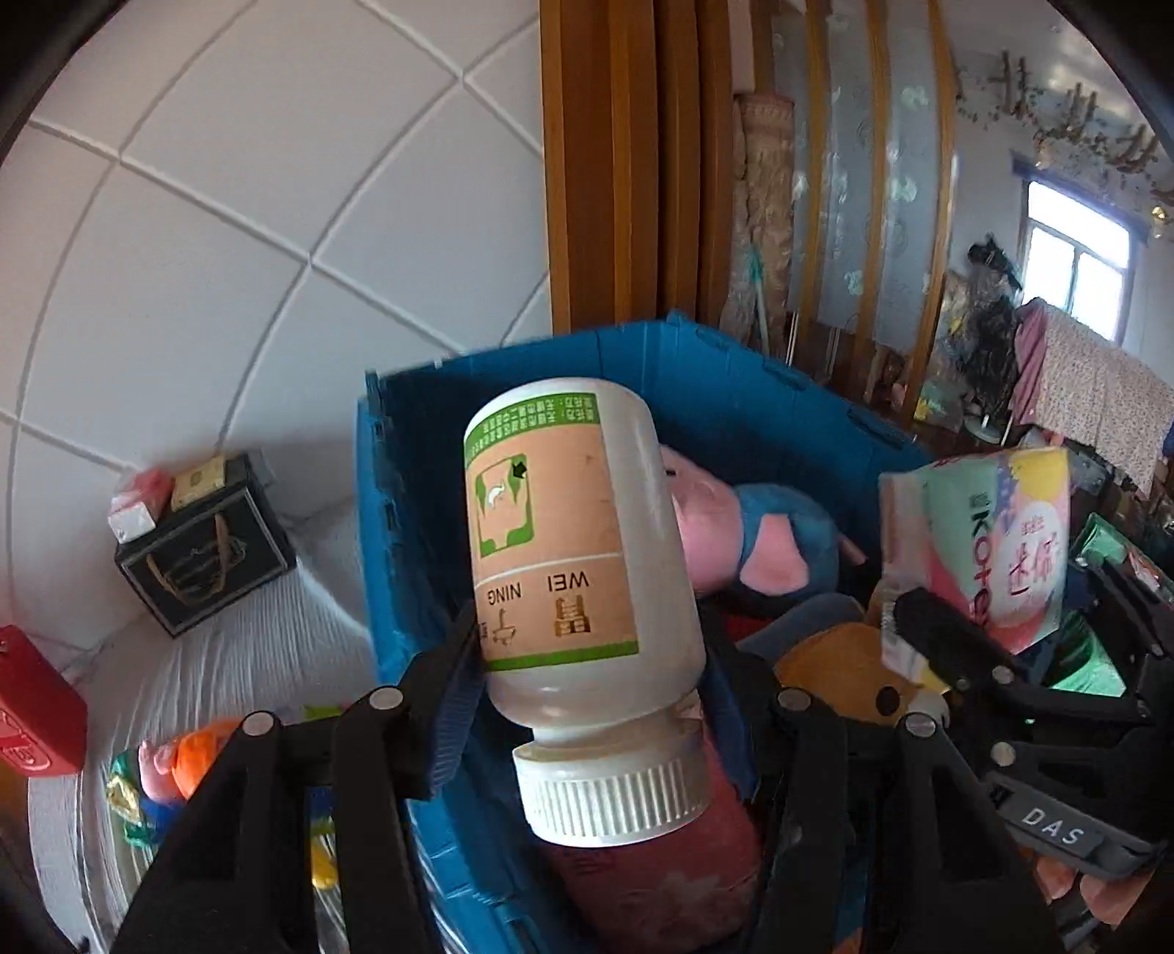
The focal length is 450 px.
Input: narrower than 3 centimeters, the white pill bottle at (593, 650)?
(A) No
(B) Yes
Output: (A) No
Input: Which of the ribbed cap at (642, 787) and the black box at (221, 544) is at the front, depth-wise?
(A) the ribbed cap
(B) the black box
Output: (A) the ribbed cap
Input: How distant is the white pill bottle at (593, 650) from the black box at (221, 544)?
(A) 34.6 centimeters
(B) 66.0 centimeters
(C) 240.1 centimeters
(D) 125.9 centimeters
Output: (B) 66.0 centimeters
